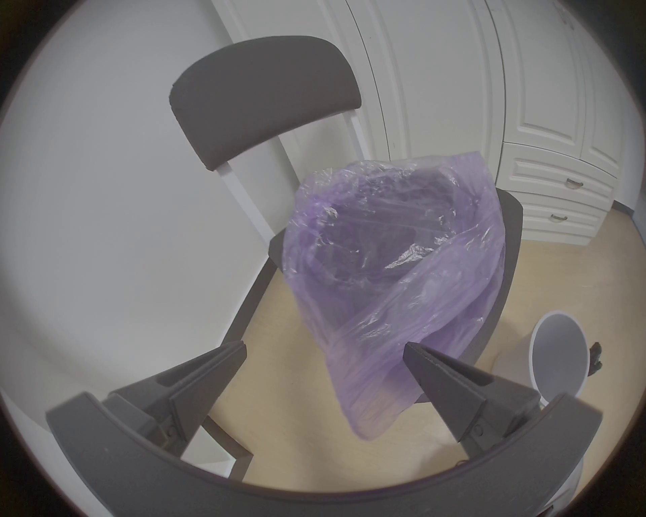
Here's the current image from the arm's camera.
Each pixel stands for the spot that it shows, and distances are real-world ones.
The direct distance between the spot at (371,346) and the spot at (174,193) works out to 697 mm.
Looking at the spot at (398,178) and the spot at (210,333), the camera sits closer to the spot at (398,178).
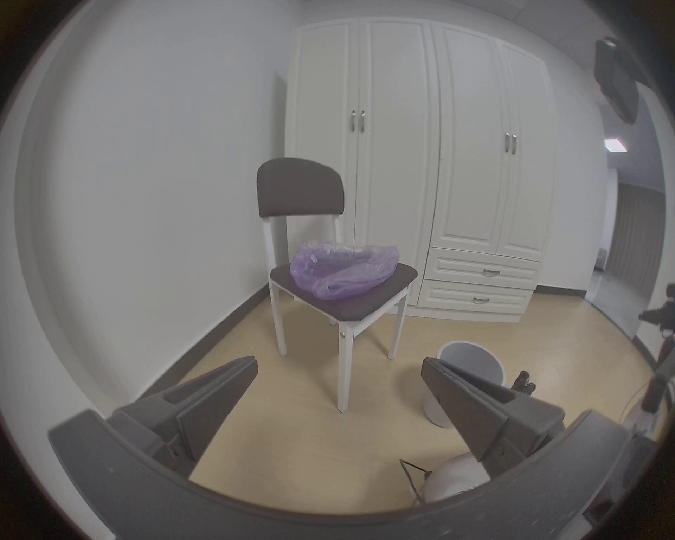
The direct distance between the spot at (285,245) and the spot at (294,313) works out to 565 mm.
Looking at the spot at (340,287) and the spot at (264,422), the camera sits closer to the spot at (340,287).
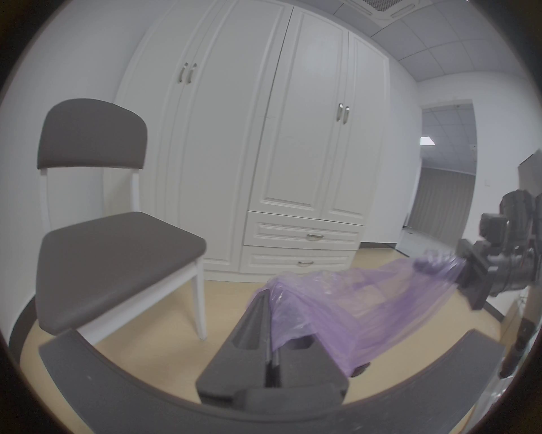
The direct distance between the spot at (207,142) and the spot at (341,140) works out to 677 mm.
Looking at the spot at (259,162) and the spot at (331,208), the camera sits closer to the spot at (259,162).
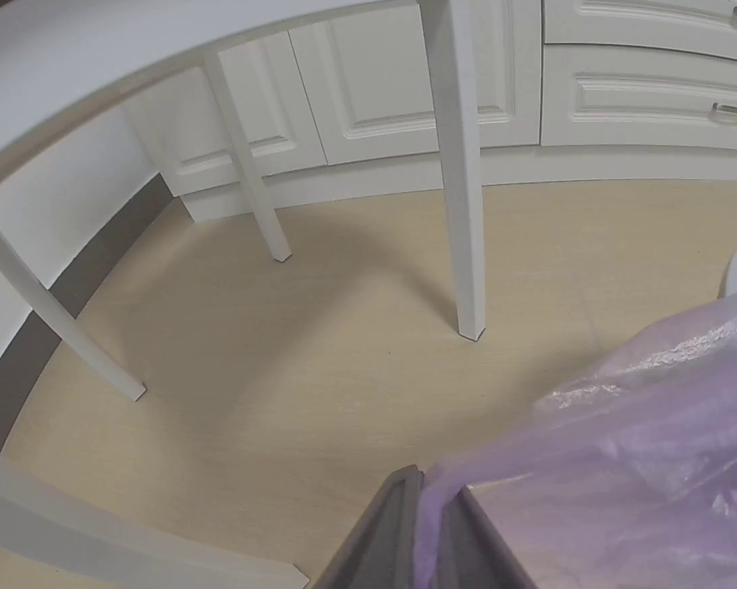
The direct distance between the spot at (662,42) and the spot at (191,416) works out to 902 mm.
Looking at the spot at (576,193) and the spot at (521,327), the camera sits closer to the spot at (521,327).
